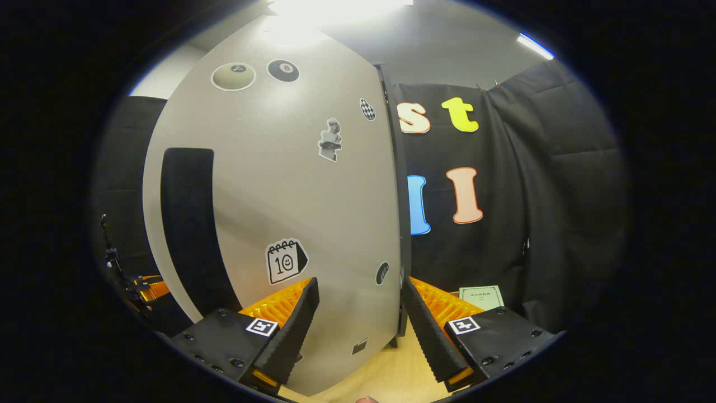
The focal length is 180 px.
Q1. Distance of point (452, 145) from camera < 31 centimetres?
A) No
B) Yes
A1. A

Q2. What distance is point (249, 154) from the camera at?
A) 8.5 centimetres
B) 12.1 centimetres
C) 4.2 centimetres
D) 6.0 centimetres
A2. B

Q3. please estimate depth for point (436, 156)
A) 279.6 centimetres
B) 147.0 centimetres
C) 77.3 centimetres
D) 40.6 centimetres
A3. C

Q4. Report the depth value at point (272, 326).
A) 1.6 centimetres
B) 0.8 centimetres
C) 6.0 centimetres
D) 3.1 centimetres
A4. C

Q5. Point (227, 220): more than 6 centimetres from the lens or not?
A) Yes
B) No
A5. A

